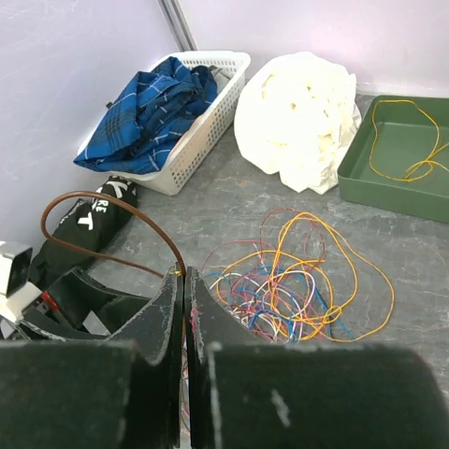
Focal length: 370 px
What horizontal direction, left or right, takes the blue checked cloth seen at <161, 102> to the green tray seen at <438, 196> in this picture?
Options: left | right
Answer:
right
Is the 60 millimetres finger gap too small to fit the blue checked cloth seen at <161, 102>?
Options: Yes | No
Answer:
Yes
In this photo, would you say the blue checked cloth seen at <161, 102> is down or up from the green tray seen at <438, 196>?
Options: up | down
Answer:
up
